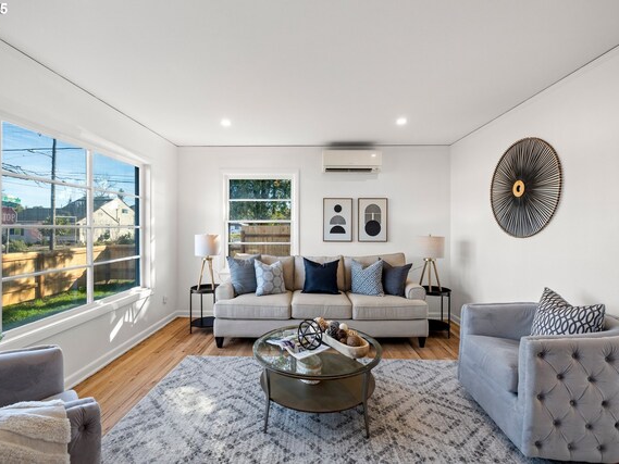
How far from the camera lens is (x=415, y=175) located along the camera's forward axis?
4.41 meters

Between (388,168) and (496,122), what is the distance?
143cm

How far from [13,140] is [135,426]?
221 centimetres

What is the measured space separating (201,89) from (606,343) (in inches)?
131

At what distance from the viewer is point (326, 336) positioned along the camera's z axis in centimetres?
229

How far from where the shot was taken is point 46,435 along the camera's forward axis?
1048 millimetres

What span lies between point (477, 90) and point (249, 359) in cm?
332

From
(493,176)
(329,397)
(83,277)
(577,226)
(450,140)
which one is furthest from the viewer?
(450,140)

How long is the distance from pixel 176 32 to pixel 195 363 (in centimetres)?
277

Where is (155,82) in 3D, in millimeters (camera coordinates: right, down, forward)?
(-1299, -1259, 2501)

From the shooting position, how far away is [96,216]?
9.86ft

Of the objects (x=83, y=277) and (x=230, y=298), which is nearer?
(x=83, y=277)

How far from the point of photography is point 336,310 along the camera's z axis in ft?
10.9

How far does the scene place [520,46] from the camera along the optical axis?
6.64 ft

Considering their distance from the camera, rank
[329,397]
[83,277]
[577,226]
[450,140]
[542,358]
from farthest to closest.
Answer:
[450,140] → [83,277] → [577,226] → [329,397] → [542,358]

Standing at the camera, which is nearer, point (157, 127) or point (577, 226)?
point (577, 226)

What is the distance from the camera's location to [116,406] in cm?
221

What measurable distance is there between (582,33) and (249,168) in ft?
12.0

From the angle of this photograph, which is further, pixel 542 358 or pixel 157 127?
pixel 157 127

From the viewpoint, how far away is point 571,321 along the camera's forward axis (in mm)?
1910

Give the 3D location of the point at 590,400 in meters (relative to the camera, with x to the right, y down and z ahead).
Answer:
(1.52, 0.91, 1.65)

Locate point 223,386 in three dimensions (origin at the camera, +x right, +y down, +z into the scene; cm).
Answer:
(-72, 130, 251)

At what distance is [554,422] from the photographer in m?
1.66
